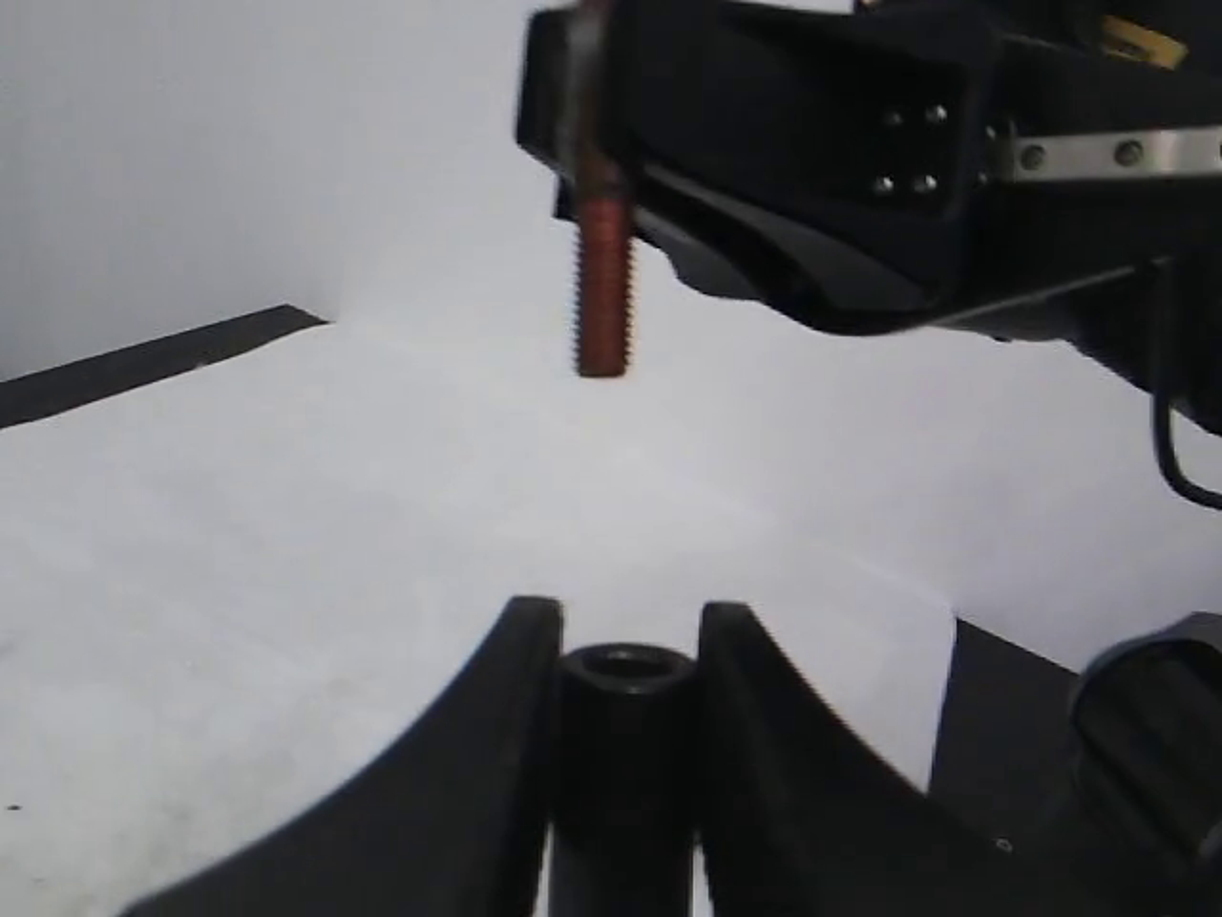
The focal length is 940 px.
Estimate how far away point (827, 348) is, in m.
0.697
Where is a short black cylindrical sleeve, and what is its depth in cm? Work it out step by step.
Position in the image: (625, 767)
Edges: (556, 778), (695, 783)
Size in the image = √((695 − 556)² + (783 − 778)²) = 139 px
Physical size ≈ 1.5 cm
Depth = focal length × physical size ÷ size in the image = 940 × 1.5 ÷ 139 = 10.1 cm
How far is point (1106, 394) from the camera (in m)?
0.632
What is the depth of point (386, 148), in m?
0.779
